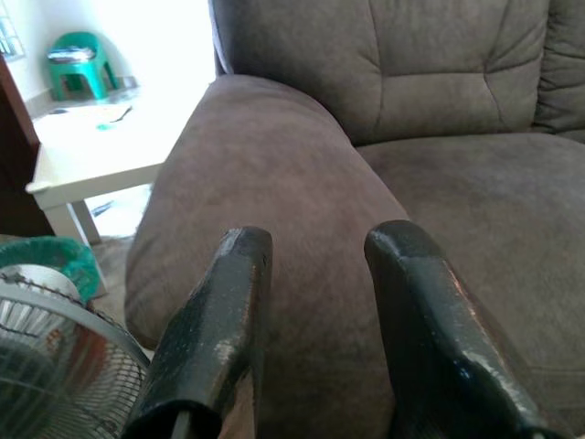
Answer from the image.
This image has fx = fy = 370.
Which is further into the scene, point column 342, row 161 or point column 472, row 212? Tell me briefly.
Point column 472, row 212 is further.
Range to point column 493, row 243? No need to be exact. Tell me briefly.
44 centimetres from the camera.
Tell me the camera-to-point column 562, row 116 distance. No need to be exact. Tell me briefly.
Approximately 82 centimetres.
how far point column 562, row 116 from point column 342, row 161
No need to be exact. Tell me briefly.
Just about 72 centimetres.
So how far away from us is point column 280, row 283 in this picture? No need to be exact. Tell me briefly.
24 centimetres from the camera.
